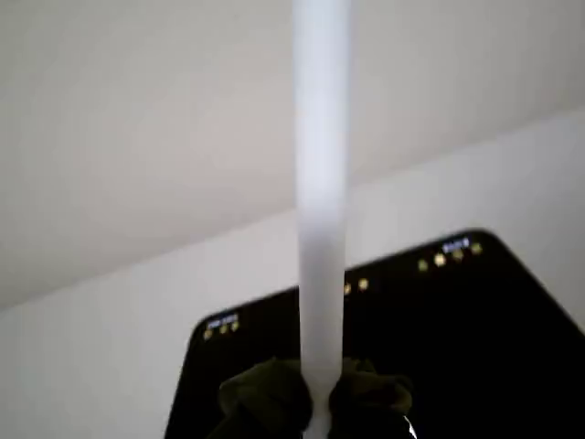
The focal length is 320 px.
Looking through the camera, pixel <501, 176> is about 0.256 m away.
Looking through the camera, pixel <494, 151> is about 0.285 m away.
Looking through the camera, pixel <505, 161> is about 0.267 m away.
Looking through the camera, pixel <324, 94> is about 0.063 m away.
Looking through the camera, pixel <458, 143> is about 0.322 m away.
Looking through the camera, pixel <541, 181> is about 0.230 m away.
